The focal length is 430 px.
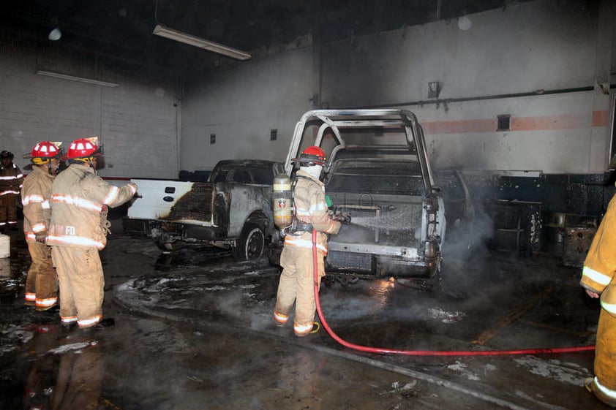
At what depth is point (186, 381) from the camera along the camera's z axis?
124 inches

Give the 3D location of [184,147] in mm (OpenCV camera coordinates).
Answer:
(-4838, -2239, 16922)

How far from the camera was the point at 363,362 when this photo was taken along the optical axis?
3.47 m

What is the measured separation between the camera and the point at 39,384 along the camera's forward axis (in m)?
3.07

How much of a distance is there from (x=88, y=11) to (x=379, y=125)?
1151 centimetres

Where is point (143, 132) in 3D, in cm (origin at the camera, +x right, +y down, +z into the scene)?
(-600, -263, 1567)

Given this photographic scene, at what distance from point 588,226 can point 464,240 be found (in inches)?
87.0

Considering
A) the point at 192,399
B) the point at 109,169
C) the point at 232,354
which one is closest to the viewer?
the point at 192,399

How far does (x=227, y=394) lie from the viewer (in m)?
2.97

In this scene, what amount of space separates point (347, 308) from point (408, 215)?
1.41 m

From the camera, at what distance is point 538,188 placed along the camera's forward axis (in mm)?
9406

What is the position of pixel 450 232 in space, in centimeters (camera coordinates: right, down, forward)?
(219, 42, 664)

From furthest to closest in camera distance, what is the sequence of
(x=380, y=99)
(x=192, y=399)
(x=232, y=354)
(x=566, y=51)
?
(x=380, y=99) > (x=566, y=51) > (x=232, y=354) > (x=192, y=399)

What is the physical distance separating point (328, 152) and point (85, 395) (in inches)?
406

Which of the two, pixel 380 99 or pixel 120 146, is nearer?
pixel 380 99

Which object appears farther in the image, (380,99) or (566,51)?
(380,99)

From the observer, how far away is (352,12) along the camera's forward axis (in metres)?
11.9

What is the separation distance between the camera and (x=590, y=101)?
8.98 m

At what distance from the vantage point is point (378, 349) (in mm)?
3623

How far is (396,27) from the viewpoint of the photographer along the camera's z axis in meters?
11.5

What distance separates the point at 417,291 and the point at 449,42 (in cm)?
745

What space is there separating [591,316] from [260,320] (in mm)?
3701

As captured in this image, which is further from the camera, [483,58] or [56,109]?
[56,109]
